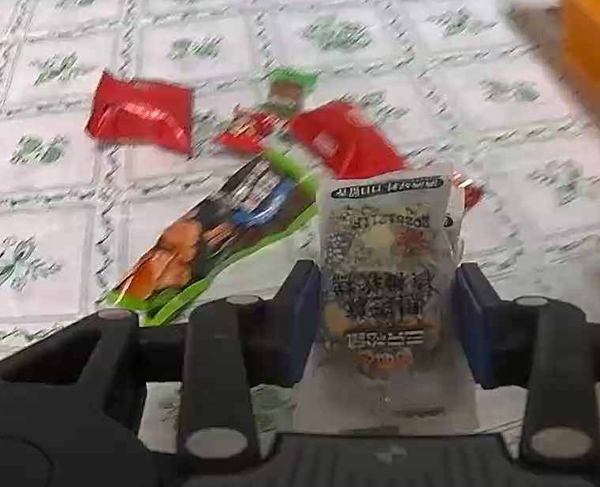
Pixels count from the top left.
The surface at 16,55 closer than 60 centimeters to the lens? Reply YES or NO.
YES
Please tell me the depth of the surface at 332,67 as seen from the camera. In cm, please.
around 38.1 centimeters
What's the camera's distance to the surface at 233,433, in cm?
around 7.1 centimeters
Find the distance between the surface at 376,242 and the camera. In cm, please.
around 15.7 centimeters
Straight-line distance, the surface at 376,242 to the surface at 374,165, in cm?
around 15.7 centimeters
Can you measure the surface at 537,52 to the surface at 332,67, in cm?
around 15.2 centimeters
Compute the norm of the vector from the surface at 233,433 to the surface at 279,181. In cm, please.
around 22.5 centimeters
